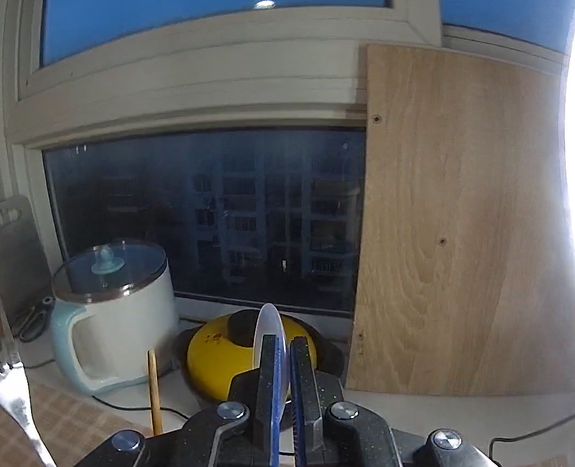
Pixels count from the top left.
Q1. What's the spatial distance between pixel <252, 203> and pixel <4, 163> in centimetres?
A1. Somewhere around 51.0 centimetres.

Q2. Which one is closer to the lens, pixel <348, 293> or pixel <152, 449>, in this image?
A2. Pretty sure it's pixel <152, 449>.

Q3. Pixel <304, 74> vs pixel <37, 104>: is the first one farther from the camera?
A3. No

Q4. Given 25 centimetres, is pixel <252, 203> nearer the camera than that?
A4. No

